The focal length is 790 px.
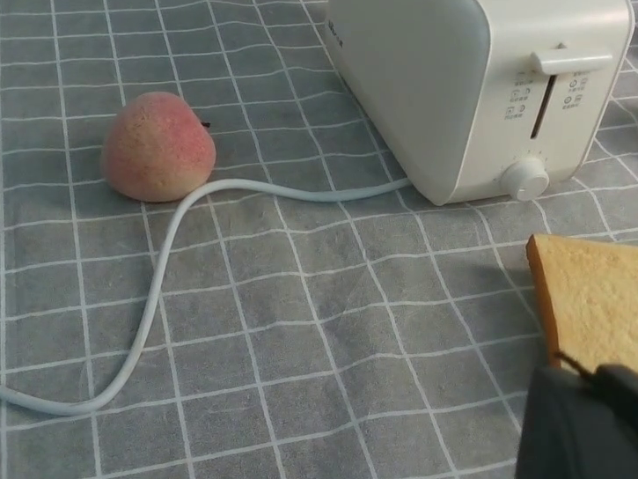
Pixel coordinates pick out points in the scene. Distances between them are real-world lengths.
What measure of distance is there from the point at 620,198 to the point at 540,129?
0.13 m

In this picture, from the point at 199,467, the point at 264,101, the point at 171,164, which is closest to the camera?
the point at 199,467

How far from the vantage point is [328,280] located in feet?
1.77

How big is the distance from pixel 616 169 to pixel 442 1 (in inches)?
9.59

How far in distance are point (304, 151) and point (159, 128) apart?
0.14 meters

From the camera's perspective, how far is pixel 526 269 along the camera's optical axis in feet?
1.90

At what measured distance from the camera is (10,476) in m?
0.40

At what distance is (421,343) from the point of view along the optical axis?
0.52 meters

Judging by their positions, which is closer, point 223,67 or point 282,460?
point 282,460

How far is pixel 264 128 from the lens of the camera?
624mm

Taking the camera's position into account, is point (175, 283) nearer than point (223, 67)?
Yes

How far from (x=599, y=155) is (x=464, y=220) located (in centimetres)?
14.4

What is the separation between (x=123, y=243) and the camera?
529 millimetres

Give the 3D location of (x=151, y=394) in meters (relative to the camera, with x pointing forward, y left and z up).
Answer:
(0.454, 0.096, -0.089)

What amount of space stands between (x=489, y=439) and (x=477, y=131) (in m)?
0.19

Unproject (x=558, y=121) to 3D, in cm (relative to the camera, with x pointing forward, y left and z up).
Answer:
(54.0, -15.9, 7.9)

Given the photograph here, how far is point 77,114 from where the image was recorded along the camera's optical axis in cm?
61.7

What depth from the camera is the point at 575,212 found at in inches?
23.95

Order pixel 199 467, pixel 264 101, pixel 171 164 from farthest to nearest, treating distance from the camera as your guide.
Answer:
pixel 264 101
pixel 171 164
pixel 199 467

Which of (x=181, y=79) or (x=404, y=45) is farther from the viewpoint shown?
(x=181, y=79)

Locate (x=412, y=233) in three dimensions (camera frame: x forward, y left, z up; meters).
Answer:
(0.585, -0.068, 0.004)

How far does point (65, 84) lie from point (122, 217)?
16.2 cm

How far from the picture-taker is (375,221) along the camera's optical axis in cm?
58.5
